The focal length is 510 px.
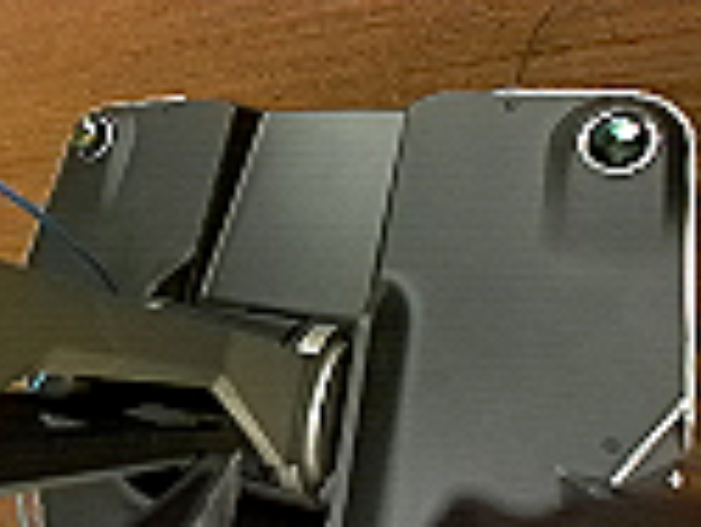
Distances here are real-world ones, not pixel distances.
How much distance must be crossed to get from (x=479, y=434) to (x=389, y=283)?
137mm

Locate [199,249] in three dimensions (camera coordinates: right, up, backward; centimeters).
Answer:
(-15.1, 1.4, -50.0)

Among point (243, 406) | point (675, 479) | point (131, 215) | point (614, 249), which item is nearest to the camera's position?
point (243, 406)

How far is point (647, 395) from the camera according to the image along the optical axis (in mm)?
375

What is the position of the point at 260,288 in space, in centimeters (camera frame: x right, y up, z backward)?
(-8.7, -2.4, -48.5)

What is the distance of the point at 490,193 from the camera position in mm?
436

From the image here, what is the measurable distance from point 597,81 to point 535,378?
287mm

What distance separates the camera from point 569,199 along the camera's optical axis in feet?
1.374

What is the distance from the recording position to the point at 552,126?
43.9 centimetres

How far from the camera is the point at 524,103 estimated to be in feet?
1.486

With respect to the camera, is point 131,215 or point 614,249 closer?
point 614,249

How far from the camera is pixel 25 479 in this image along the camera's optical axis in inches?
7.52

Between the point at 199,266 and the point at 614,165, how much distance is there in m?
0.377

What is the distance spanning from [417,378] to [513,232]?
0.467 feet

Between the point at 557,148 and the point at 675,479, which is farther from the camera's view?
the point at 557,148

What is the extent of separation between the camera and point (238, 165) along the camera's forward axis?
1.779 ft

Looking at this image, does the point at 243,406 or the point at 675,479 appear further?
the point at 675,479

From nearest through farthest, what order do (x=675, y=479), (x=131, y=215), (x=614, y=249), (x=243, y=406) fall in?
1. (x=243, y=406)
2. (x=675, y=479)
3. (x=614, y=249)
4. (x=131, y=215)

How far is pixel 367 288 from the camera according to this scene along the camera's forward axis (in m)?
0.453

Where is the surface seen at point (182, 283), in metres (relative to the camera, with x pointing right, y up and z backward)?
(-0.166, -0.019, -0.491)

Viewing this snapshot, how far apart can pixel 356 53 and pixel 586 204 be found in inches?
14.83

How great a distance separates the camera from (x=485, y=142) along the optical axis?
1.478ft

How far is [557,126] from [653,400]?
0.227 m
